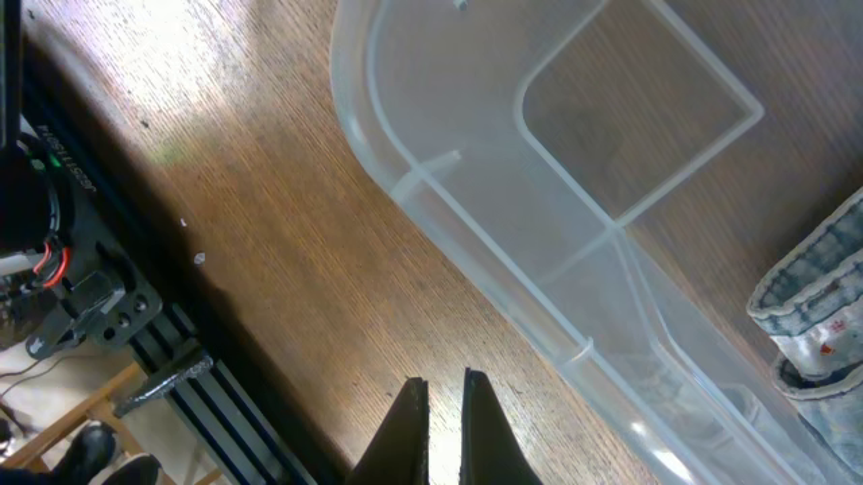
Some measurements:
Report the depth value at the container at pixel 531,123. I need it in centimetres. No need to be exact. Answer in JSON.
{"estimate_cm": 20}

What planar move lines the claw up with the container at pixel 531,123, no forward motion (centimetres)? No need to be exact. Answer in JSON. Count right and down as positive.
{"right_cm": 5, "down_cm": -4}

